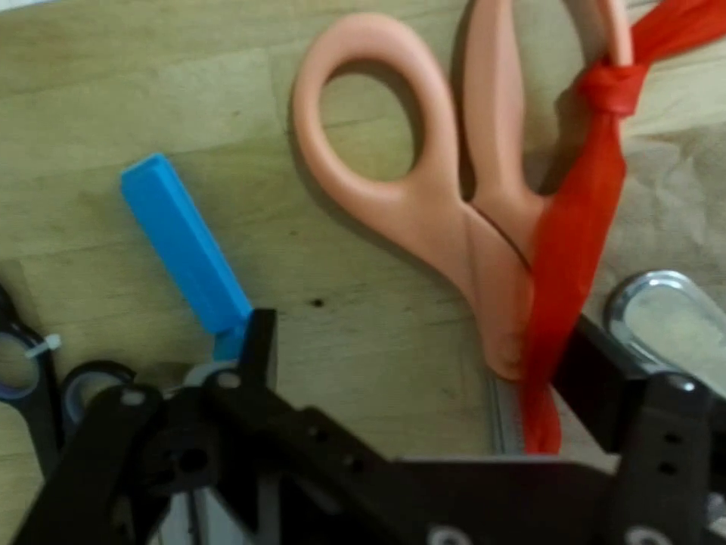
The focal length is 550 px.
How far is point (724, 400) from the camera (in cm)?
12.0
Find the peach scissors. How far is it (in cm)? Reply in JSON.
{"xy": [470, 237], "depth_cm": 15.3}
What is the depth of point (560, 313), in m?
0.150
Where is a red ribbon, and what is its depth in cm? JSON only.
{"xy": [684, 23], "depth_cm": 13.5}
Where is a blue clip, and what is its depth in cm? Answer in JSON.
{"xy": [153, 191], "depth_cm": 15.3}
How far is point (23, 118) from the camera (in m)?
0.160
